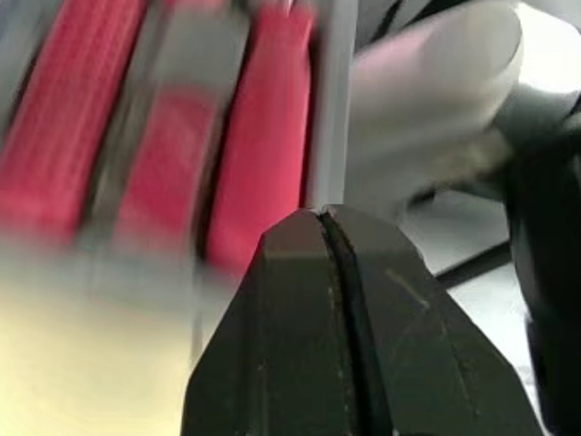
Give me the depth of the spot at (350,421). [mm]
59 mm
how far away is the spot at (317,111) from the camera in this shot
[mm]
189 mm
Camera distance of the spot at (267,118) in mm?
177 mm
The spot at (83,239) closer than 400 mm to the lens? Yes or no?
yes
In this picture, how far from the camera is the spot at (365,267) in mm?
74 mm
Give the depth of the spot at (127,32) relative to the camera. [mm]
183 mm
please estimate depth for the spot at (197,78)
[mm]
181 mm
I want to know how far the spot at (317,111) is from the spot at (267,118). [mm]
18 mm
